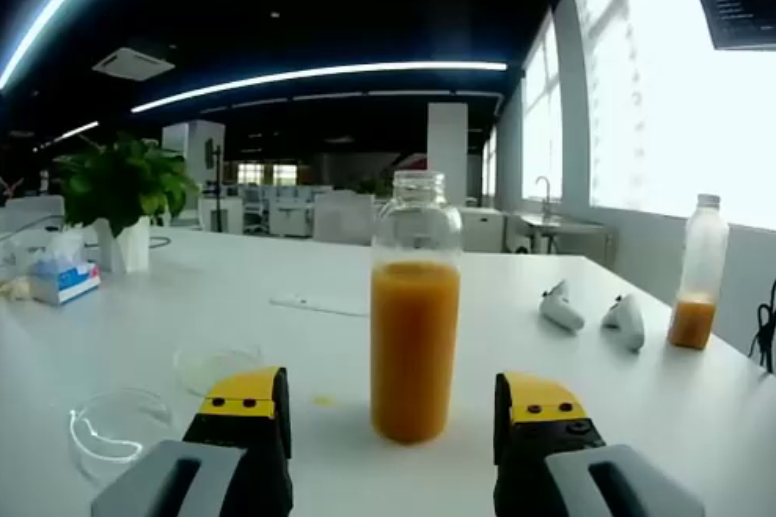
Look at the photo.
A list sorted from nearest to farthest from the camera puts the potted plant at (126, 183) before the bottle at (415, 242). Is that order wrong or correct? wrong
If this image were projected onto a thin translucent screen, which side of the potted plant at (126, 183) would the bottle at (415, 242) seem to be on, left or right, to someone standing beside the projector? right
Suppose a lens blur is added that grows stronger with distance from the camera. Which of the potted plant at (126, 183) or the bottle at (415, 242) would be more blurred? the potted plant
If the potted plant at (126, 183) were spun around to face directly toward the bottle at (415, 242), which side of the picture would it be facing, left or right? right
